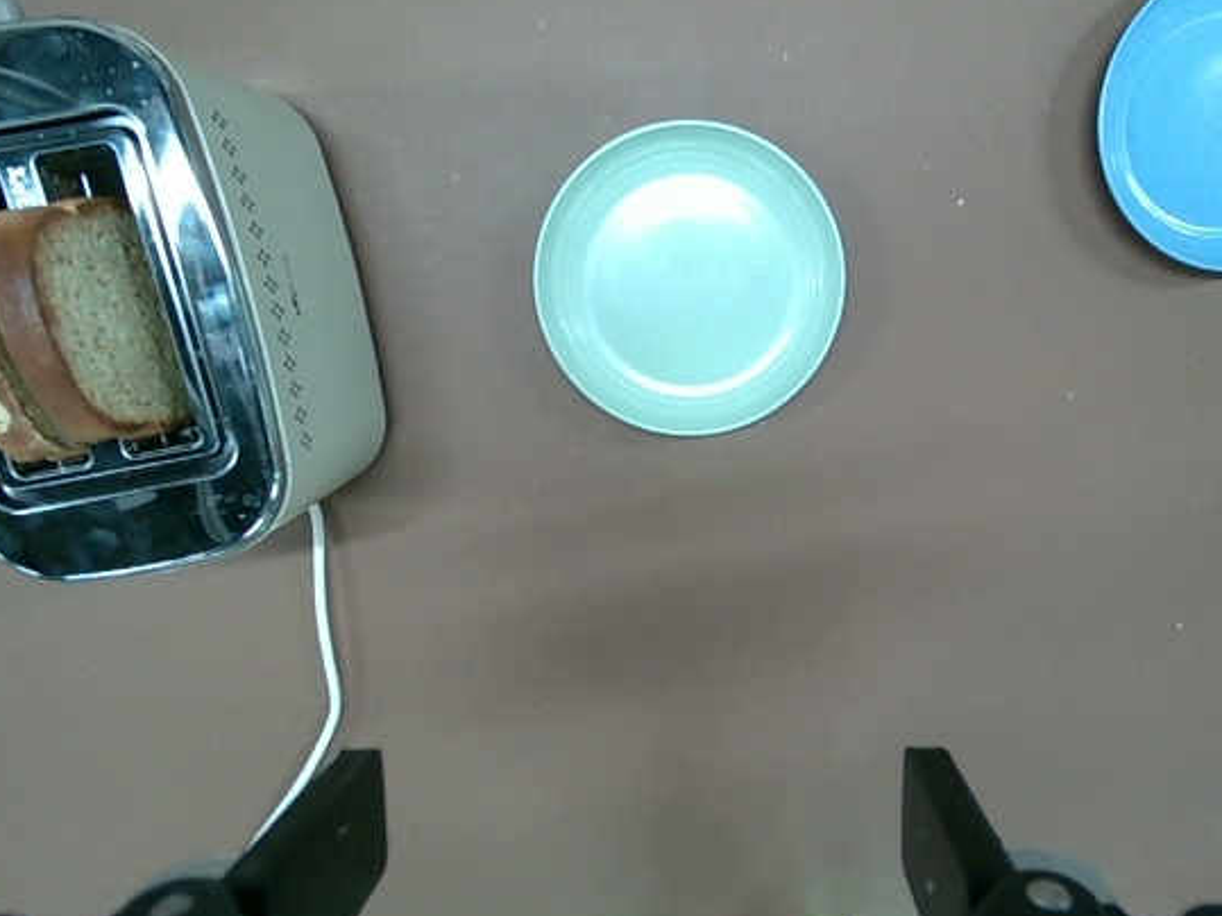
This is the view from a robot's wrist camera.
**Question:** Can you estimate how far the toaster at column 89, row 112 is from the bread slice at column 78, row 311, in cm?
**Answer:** 8.8 centimetres

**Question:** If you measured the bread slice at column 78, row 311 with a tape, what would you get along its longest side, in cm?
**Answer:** 10.0 centimetres

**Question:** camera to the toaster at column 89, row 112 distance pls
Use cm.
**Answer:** 37.9 centimetres

